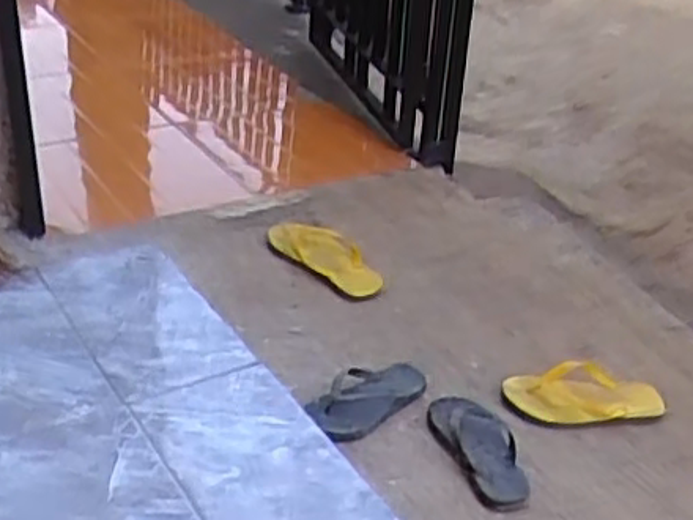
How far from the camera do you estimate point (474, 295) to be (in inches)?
62.62

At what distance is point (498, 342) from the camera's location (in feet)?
4.89

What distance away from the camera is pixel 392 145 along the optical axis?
213.0 cm

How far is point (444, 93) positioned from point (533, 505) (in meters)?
1.11

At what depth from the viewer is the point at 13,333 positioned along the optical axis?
4.535 feet

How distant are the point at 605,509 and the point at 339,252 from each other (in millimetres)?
663

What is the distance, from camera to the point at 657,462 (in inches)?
50.94

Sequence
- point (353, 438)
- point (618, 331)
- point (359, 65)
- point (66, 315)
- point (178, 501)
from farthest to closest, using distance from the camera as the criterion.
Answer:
1. point (359, 65)
2. point (618, 331)
3. point (66, 315)
4. point (353, 438)
5. point (178, 501)

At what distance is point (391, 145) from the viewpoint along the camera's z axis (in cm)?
213.8

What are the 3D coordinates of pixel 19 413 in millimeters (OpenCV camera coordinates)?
(-418, 197, 1210)

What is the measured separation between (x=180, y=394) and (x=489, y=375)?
1.549 ft

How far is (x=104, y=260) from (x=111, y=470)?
0.53 metres

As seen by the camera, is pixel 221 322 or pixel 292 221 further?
pixel 292 221

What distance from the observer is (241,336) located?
56.05 inches

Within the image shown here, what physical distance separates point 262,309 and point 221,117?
81.3 centimetres

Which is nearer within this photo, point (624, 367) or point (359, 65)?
point (624, 367)

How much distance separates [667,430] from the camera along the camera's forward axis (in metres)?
1.35

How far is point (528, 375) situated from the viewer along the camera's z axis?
1378mm

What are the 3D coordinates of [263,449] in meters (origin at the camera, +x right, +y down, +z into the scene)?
(-0.105, 0.241, 1.184)

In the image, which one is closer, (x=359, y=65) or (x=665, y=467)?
(x=665, y=467)

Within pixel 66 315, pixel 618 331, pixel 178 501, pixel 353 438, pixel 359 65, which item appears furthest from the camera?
pixel 359 65

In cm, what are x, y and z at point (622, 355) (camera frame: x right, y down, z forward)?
(44.9, 15.5, 149.2)

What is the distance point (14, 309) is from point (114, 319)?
0.16m
